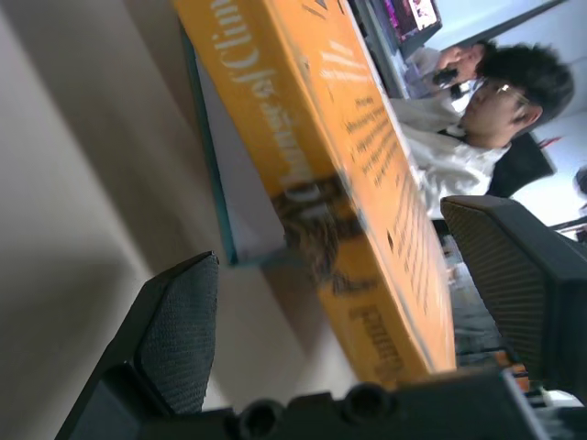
Question: Please verify whether the lens is less than 0.11 m from the spot at pixel <139, 407>.
Answer: yes

Question: Give me the direct distance from the spot at pixel <87, 188> to the spot at pixel <260, 154>. Measure in m.
Answer: 0.052

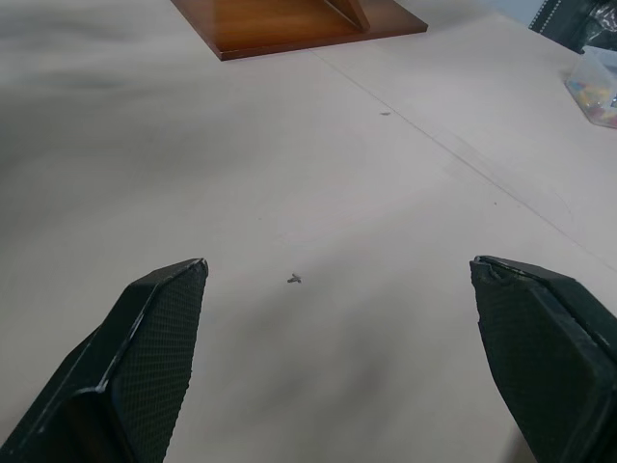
Question: Please verify whether the lens is less than 0.2 m from the spot at pixel <147, 284>.
Answer: yes

Question: Give me the direct distance from the spot at pixel <162, 381> to the spot at pixel <449, 157>. Measure in m.
Answer: 0.328

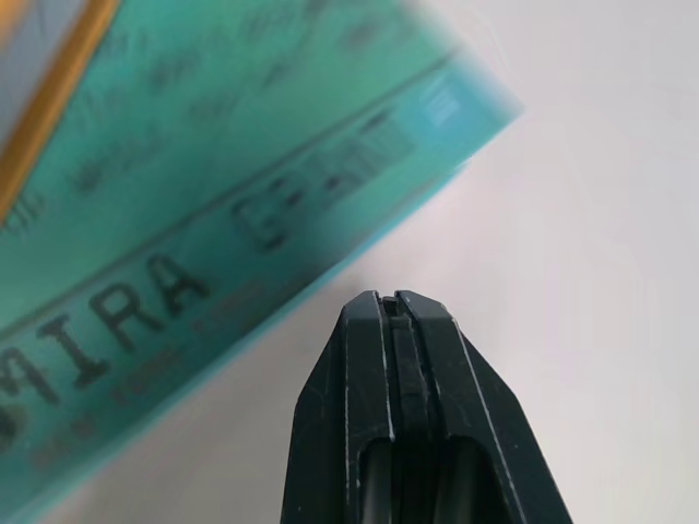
Question: Please verify whether the lens is less than 0.06 m from the spot at pixel <409, 155>.
Answer: no

Question: Give me the direct distance from the spot at pixel <407, 369> to the spot at pixel <27, 360>. Measure in m.
Answer: 0.077

